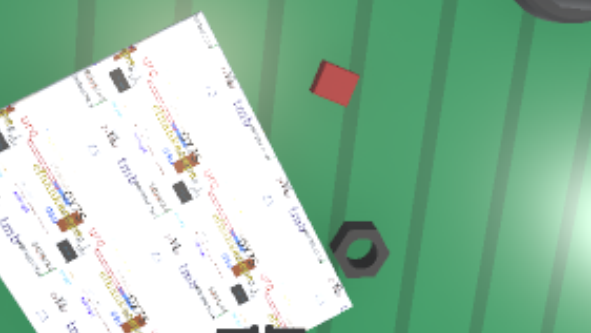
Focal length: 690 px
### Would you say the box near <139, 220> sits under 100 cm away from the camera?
yes

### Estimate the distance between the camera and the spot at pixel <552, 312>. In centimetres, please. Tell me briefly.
49.1 cm, roughly.

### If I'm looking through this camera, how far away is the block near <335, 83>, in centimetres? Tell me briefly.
Depth: 41.1 cm.

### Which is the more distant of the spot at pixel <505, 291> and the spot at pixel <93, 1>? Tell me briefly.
The spot at pixel <505, 291>.

